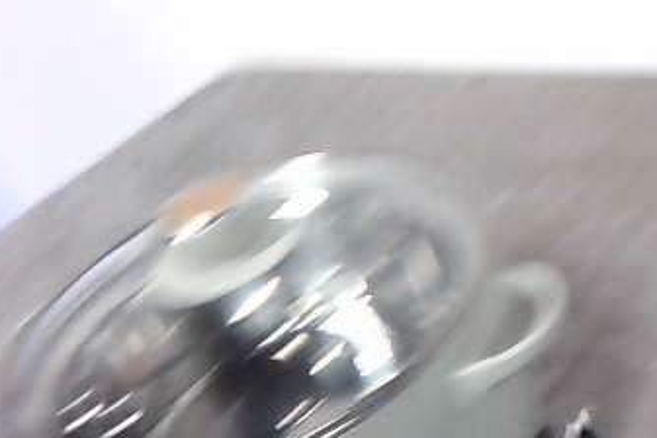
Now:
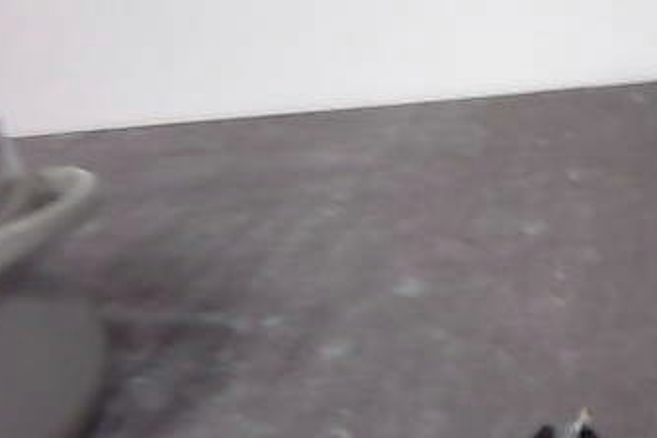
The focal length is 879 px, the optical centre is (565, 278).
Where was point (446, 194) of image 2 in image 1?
out of view
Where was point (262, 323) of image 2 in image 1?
[651, 361]
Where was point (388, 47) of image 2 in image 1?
out of view
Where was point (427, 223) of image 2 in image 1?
out of view
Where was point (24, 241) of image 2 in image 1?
[508, 367]
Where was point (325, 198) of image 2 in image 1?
out of view
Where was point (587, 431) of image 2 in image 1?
on the gripper
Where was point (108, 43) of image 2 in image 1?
out of view
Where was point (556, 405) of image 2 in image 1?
out of view
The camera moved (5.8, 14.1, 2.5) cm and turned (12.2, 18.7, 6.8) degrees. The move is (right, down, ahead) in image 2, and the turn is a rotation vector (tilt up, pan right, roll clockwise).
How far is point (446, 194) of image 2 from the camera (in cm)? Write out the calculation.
Match in image 1: out of view, so can't triangulate
Estimated depth ≈ 59.7 cm
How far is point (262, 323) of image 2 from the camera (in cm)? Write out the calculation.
Match in image 1: (651, 361)
Lens distortion: small
With the camera's turn undone = (651, 361) rotated by (-12.2, -18.7, -6.8) degrees = (379, 568)
Parallax in y = 568 − 323 = 245 px
Pixels from centre = 568 − 278 = 290 px
Depth = (focal length × move down − pixels from centre × move ahead) ÷ parallax = (879 × 14.1 − 290 × 2.5) ÷ 245 = (12393.9 − 725) ÷ 245 = 11668.9 ÷ 245 = 47.6 cm
